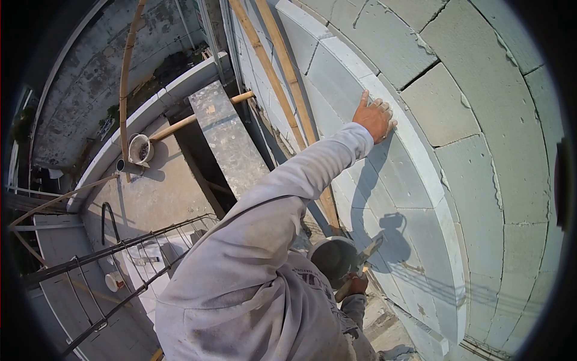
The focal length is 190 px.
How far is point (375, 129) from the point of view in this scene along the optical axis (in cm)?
36.1

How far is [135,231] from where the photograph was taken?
1.303m

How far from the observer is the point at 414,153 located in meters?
0.420

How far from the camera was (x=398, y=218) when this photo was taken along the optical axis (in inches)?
25.02

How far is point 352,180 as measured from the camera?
32.37 inches

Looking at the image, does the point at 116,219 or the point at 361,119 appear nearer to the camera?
the point at 361,119

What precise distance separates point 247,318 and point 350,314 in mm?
446

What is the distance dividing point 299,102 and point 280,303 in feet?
2.309

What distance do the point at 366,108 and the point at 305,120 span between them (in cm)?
42.0

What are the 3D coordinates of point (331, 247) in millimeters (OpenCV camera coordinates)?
(233, 340, 951)

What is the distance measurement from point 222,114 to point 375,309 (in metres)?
2.684

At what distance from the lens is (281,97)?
730mm

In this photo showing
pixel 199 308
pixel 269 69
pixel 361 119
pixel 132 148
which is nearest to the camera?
pixel 199 308

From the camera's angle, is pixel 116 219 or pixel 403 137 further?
pixel 116 219

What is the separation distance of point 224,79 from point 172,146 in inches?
32.39

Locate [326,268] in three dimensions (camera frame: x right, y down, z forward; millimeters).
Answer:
(216, 480, 966)

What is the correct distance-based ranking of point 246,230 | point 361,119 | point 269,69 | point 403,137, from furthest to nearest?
point 269,69 > point 403,137 > point 361,119 > point 246,230

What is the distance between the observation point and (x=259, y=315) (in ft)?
0.432

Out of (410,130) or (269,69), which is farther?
(269,69)

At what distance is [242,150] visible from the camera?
4.269 ft

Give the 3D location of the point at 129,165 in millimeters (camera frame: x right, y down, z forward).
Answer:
(-1309, -154, 1093)

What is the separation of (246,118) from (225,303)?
8.023 ft

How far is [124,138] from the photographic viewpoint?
36.78 inches
